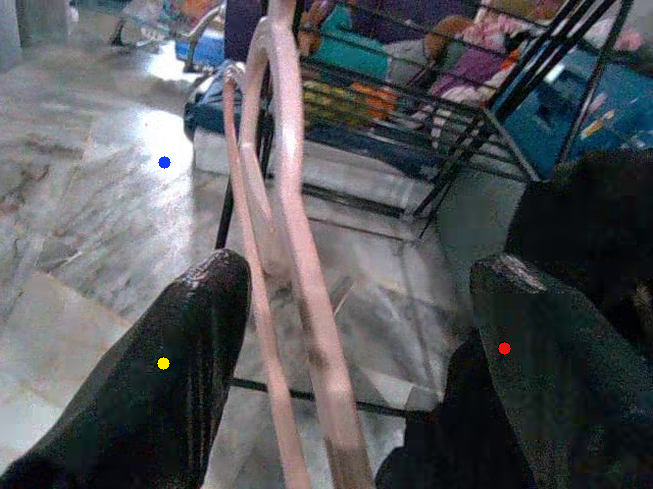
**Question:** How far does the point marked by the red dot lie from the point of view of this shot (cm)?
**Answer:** 8

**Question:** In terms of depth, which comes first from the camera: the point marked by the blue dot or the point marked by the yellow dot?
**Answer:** point marked by the yellow dot

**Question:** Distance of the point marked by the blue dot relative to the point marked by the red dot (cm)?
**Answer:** 144

